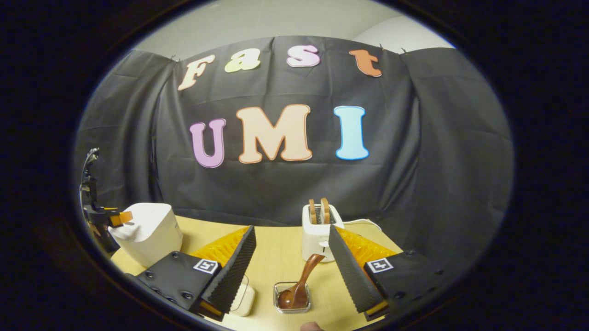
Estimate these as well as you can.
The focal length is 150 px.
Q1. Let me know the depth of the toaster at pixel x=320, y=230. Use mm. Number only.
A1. 378

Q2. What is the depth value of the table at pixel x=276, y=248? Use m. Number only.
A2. 0.492

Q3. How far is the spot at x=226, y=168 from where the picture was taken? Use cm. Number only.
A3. 75.3

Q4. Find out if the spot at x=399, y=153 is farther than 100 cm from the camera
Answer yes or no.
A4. no

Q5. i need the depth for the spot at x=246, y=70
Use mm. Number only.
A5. 678

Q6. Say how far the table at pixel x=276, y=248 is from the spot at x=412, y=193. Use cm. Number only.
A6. 80.1

